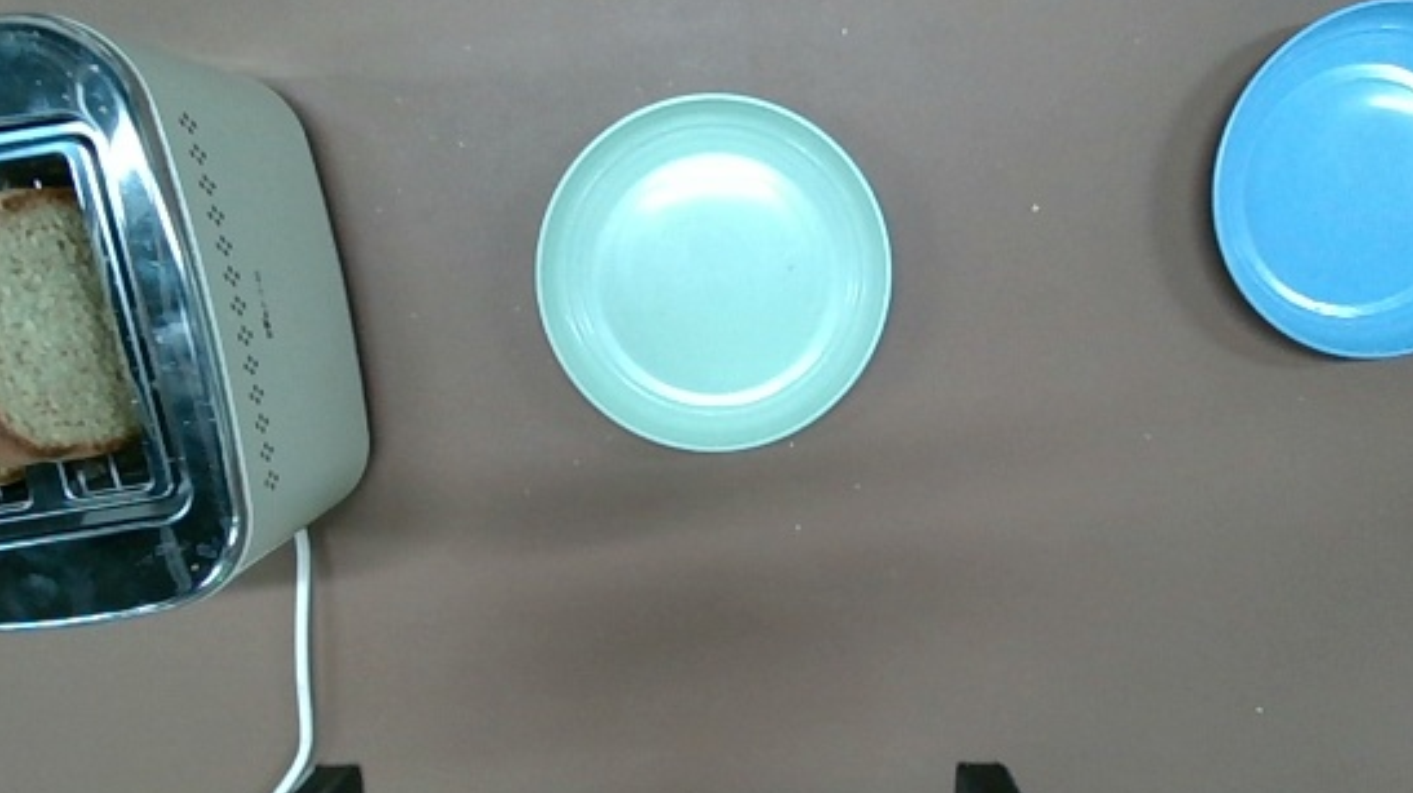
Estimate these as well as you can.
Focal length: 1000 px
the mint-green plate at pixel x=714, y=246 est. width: 20 cm
